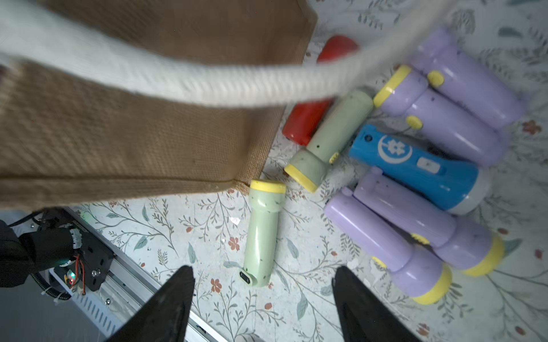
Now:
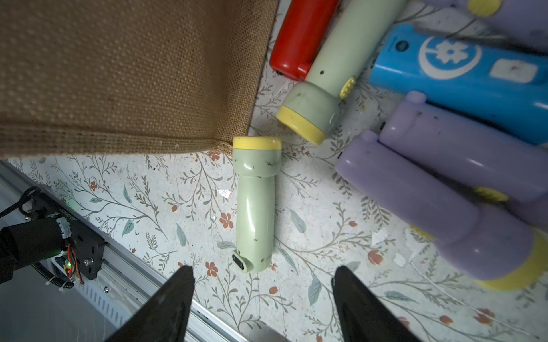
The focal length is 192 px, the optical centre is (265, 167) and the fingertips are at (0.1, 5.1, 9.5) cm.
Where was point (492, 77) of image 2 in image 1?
[417, 166]
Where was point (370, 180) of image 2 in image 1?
[347, 222]
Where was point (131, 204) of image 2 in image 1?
[148, 222]
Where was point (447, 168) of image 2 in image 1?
[394, 219]
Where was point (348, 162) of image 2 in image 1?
[332, 208]
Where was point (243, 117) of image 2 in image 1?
[257, 166]
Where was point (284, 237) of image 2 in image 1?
[281, 261]
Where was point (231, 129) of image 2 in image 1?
[248, 173]
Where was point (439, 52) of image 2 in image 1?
[389, 146]
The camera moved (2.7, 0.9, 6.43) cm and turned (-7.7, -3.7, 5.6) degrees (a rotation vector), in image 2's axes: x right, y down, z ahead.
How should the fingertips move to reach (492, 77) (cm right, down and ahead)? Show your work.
In image 1: (417, 166)
Lens distortion: small
Corrected for the turn = (417, 166) rotated by (7.7, 3.7, -5.6) degrees = (439, 123)
Shift in x = 439 − 492 = -53 px
Pixels from centre = 439 − 265 = 174 px
Depth = (focal length × move right − pixels from centre × move ahead) / shift = (192 × 2.7 − 174 × 6.43) / (-53) = (518.4 − 1118.82) / (-53) = -600.42 / (-53) = 11.3 cm
Right of the camera ≈ 13.4 cm
Down from the camera ≈ -5.0 cm
From the fingertips = (right, down, depth) − fingertips = (13.4, -5.0, 11.3) − (0.1, 5.1, 9.5) = (13.3, -10.1, 1.8) cm
Is that point where the fingertips would close? no
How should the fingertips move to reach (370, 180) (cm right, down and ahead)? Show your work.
In image 1: (347, 222)
Lens distortion: small
Corrected for the turn = (347, 222) rotated by (7.7, 3.7, -5.6) degrees = (363, 187)
Shift in x = 363 − 370 = -7 px, too small to triangulate
Estimated depth ≈ 14.3 cm
Right of the camera = (x − centre x) × depth / focal length = (370 − 265) × 14.3 / 192 = 7.8 cm
Down from the camera = (y − centre y) × depth / focal length = (180 − 167) × 14.3 / 192 = 1.0 cm
From the fingertips = (right, down, depth) − fingertips = (7.8, 1.0, 14.3) − (0.1, 5.1, 9.5) = (7.7, -4.1, 4.8) cm
Is that point where the fingertips would close? no
